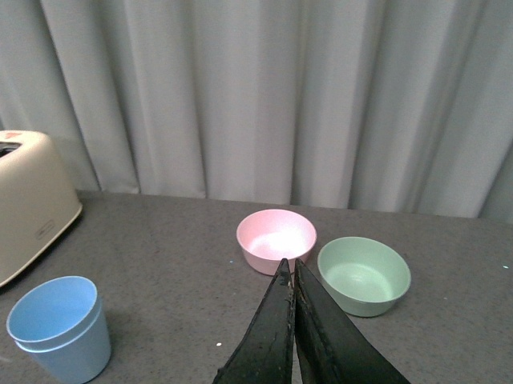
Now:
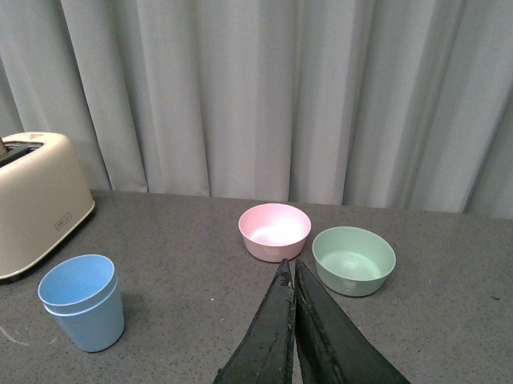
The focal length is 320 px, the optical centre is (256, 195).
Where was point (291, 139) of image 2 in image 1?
[294, 138]
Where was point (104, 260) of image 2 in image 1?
[86, 282]
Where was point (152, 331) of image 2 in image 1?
[141, 358]
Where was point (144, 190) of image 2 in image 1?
[136, 191]
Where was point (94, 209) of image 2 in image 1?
[81, 213]
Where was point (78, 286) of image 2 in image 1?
[55, 312]
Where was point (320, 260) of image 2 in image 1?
[325, 275]
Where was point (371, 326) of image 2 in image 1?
[383, 352]
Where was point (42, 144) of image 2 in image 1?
[20, 144]
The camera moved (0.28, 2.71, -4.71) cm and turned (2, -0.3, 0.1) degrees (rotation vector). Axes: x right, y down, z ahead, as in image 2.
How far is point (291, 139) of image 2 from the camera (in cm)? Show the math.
In image 1: (294, 138)
Lens distortion: small
Without the rotation = (294, 138) rotated by (-2, 0.3, -0.1) degrees = (295, 149)
Disparity in y = 149 − 139 = 10 px
Pixels from centre = 149 − 195 = -46 px
Depth = (focal length × move down − pixels from centre × move ahead) ÷ disparity = (320 × 2.71 − (-46) × (-4.71)) ÷ 10 = (867.2 − 216.66) ÷ 10 = 650.54 ÷ 10 = 65.1 cm
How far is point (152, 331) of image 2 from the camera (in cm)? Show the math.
In image 1: (141, 358)
Lens distortion: small
Without the rotation = (141, 358) rotated by (-2, 0.3, -0.1) degrees = (141, 372)
Disparity in y = 372 − 331 = 41 px
Pixels from centre = 372 − 195 = 177 px
Depth = (focal length × move down − pixels from centre × move ahead) ÷ disparity = (320 × 2.71 − 177 × (-4.71)) ÷ 41 = (867.2 − (-833.67)) ÷ 41 = 1700.87 ÷ 41 = 41.5 cm
